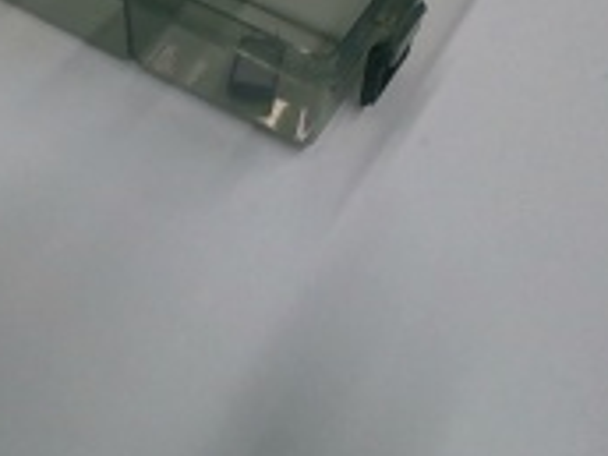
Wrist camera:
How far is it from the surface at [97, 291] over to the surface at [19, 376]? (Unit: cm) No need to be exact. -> My estimate is 3 cm.
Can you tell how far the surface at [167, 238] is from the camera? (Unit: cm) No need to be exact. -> The camera is 21 cm from the surface at [167, 238].
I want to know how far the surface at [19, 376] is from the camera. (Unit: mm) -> 189 mm, roughly.
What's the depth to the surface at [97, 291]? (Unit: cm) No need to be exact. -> It's about 20 cm away.
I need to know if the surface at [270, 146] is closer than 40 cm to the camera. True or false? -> True
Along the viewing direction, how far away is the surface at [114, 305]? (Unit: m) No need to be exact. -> Depth: 0.20 m.
